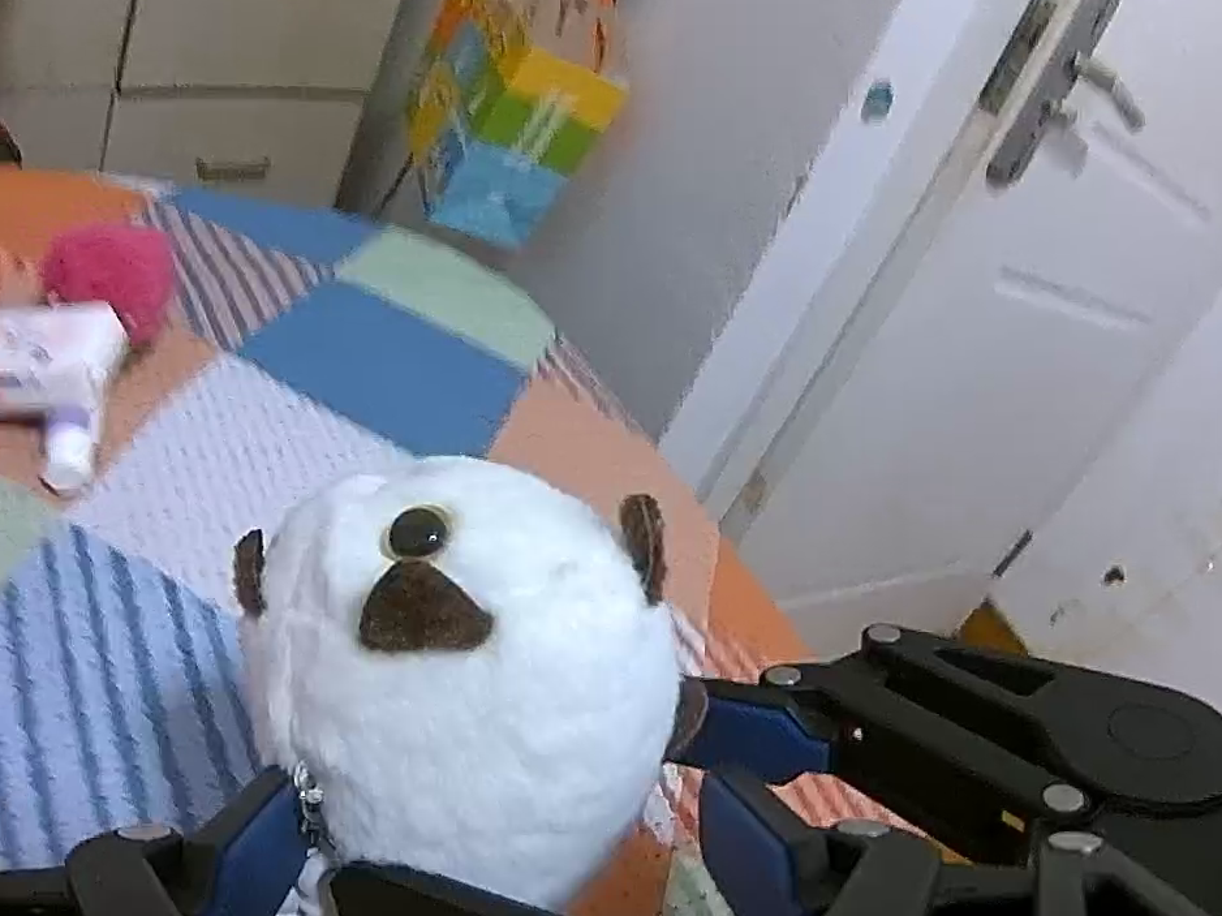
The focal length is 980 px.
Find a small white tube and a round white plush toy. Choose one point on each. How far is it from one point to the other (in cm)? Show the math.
Small white tube: pixel (71, 439), depth ≈ 33.7 cm
Round white plush toy: pixel (474, 693), depth ≈ 13.7 cm
Difference across the image ≈ 16.8 cm
Depth difference = 33.7 - 13.7 = 20.0 cm
Total distance = √(difference across the image² + depth difference²) = √(16.8² + 20.0²) = 26.1 cm
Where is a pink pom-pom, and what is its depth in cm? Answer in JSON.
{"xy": [110, 270], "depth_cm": 36.4}
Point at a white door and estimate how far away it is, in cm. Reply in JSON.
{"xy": [1074, 185], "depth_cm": 80.9}
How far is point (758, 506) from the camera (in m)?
0.99
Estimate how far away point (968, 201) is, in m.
0.76
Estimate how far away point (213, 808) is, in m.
0.28
